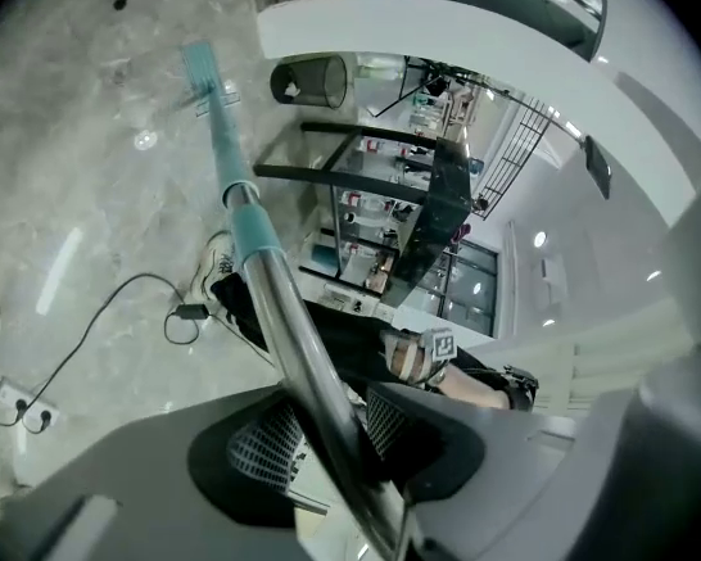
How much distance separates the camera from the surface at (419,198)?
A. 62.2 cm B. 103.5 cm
A

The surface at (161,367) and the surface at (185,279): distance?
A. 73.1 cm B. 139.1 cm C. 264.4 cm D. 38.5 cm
D

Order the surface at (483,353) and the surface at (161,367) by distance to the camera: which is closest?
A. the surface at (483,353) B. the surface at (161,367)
B

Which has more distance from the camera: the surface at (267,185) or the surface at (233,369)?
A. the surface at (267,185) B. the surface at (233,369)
B

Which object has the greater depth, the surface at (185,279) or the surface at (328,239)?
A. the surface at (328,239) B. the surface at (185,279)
A

